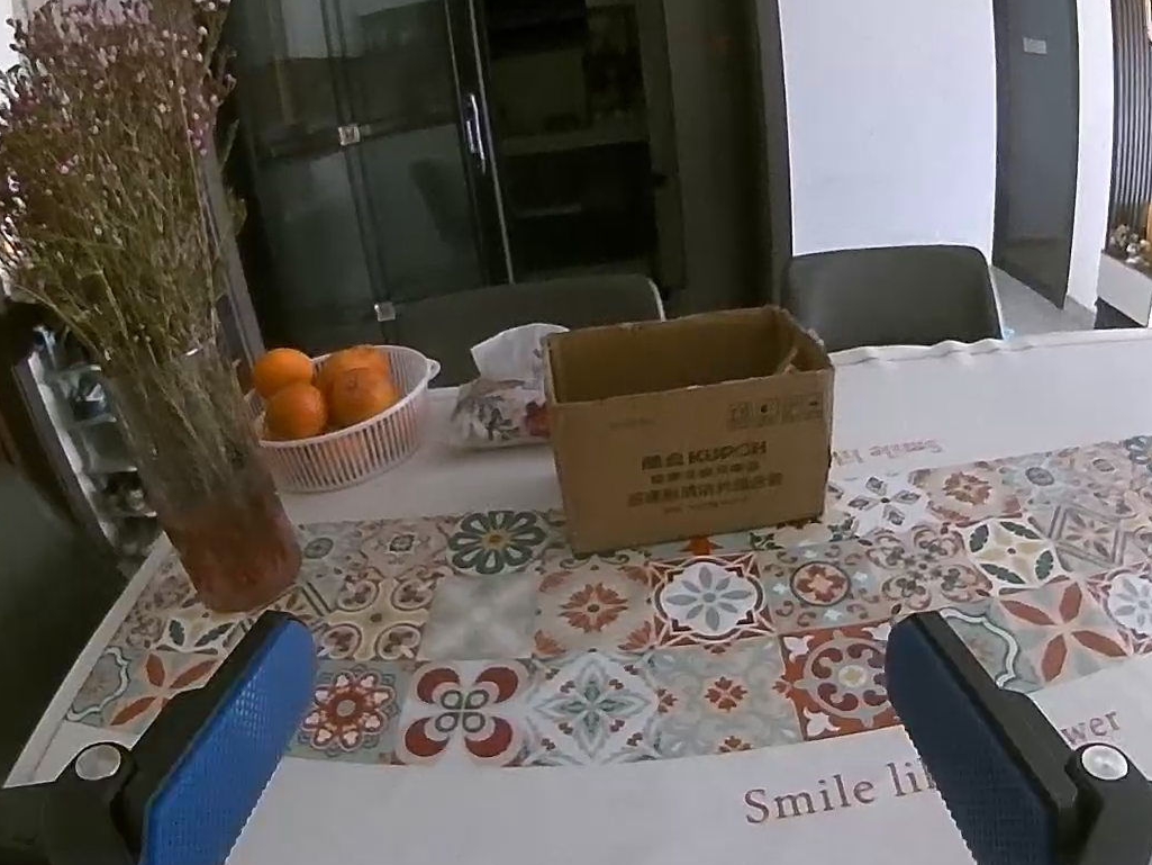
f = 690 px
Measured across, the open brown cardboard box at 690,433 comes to 23.2 cm.
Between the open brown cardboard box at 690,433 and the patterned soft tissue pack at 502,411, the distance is 27.8 cm.
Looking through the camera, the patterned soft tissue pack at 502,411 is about 75.8 cm away.
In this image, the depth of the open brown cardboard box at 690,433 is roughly 54.7 cm.
